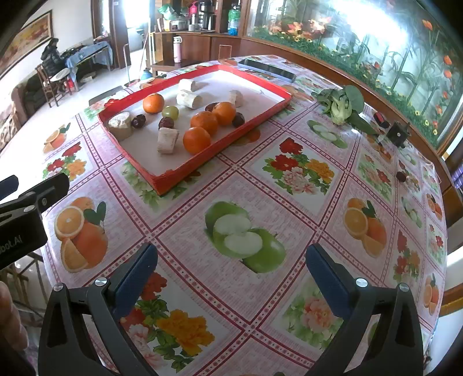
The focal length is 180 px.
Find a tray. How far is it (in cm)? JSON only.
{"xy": [264, 98], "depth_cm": 31.1}
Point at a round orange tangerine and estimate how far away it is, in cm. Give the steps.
Position in the image: (196, 138)
Opposite edges: (184, 147), (207, 131)
Size in pixels = √((207 − 184)² + (147 − 131)²) = 28 px
Real size ≈ 3.1 cm
Depth = focal length × real size / size in pixels = 180 × 3.1 / 28 = 19.9 cm
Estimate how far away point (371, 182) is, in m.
0.226
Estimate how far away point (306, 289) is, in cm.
14.0
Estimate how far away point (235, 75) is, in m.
0.334
